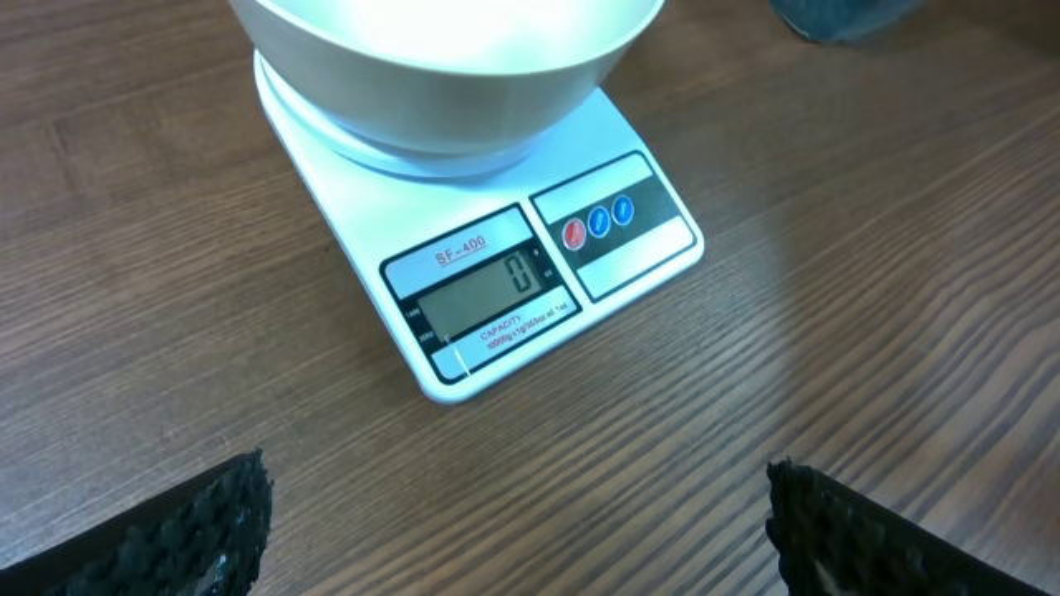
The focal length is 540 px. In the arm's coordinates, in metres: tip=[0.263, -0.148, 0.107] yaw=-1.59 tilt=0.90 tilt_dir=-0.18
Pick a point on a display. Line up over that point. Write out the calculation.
Display: at (499, 283)
Where the gripper would land: (464, 517)
Error right in the picture: about 0.007 m
Error up in the picture: about 0.089 m
Picture right, in the arm's axes = (cos(yaw), sin(yaw)) = (cos(-1.59), sin(-1.59)) = (-0.019, -1.000)
Picture up, in the arm's axes = (-sin(yaw), cos(yaw)) = (1.000, -0.019)
Move = error right * picture right + error up * picture up = 0.007 * (-0.019, -1.000) + 0.089 * (1.000, -0.019) = (0.089, -0.009) m
Goal = tip + move = (0.263, -0.148) + (0.089, -0.009) = (0.352, -0.157) m
Distance to move = sqrt(0.089^2 + (-0.009)^2) = 0.089 m
Lined up already (within 0.02 m)? 0.089 >= 0.02, so no
